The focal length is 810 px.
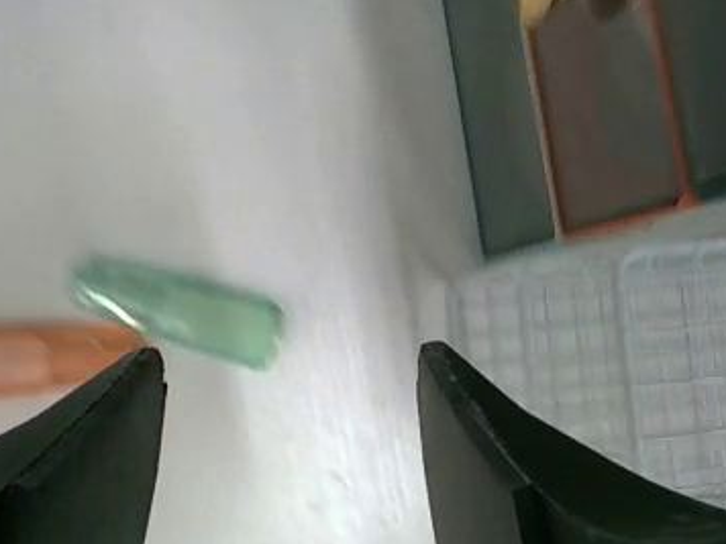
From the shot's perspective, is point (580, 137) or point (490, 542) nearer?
point (490, 542)

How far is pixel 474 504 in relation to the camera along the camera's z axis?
0.318 ft

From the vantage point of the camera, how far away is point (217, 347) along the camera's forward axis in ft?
1.052

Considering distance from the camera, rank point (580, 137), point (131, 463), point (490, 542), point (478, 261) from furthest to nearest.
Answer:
point (478, 261) > point (580, 137) > point (131, 463) > point (490, 542)

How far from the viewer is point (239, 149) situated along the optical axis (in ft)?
1.092

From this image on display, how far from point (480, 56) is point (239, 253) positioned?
12.3 cm

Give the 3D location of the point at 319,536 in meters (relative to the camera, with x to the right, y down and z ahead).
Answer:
(-0.018, 0.106, 0.324)

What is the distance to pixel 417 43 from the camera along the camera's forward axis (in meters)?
0.351

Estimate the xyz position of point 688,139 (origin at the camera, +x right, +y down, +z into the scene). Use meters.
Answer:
(0.075, -0.031, 0.189)

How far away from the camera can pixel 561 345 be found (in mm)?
347

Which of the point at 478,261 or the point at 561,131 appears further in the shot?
the point at 478,261

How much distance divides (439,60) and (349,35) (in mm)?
40

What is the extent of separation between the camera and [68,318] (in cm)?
31.4

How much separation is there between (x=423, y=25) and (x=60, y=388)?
21.4cm

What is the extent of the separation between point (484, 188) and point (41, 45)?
0.625ft

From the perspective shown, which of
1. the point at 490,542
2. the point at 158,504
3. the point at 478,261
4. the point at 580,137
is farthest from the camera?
the point at 478,261

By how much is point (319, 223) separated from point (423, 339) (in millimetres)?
65

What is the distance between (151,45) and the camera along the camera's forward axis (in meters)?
0.330

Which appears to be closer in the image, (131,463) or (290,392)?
(131,463)

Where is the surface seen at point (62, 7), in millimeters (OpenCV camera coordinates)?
(-125, -110, 325)

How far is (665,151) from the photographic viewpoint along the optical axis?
197 mm

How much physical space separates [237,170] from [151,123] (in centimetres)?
4.0

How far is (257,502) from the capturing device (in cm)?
32.1
